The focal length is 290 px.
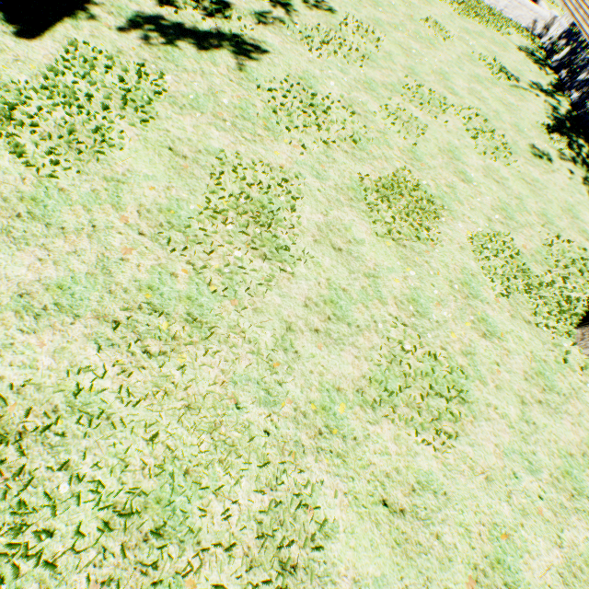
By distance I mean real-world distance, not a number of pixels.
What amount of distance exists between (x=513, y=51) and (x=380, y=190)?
14150 millimetres

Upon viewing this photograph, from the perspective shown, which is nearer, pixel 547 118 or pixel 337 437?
pixel 337 437

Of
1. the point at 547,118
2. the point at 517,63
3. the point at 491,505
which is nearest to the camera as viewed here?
the point at 491,505

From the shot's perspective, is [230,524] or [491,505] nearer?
[230,524]

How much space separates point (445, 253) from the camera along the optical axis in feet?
18.6

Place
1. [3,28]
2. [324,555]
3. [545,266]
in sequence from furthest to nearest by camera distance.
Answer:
1. [545,266]
2. [3,28]
3. [324,555]

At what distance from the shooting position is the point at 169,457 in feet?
9.64

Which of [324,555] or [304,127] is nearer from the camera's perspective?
[324,555]

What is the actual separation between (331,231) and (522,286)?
4.26 meters

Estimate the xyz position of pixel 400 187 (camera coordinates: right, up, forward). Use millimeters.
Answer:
(2181, 2200, 6043)

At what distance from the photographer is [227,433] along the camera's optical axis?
3191 millimetres

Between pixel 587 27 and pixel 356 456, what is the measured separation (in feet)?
107

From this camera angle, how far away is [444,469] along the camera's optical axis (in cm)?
382

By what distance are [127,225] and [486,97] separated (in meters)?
11.9

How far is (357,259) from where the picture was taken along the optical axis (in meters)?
4.88

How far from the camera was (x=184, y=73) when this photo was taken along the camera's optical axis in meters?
5.45

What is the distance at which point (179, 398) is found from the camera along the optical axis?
3189 mm

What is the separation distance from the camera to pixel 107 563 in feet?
8.18

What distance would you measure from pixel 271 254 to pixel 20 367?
3.05 meters

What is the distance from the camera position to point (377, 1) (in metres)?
10.4

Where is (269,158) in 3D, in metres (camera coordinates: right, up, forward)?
(-0.45, 2.40, 5.21)

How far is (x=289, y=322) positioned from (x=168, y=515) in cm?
237

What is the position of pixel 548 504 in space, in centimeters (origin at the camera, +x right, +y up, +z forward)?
(351, -291, 408)
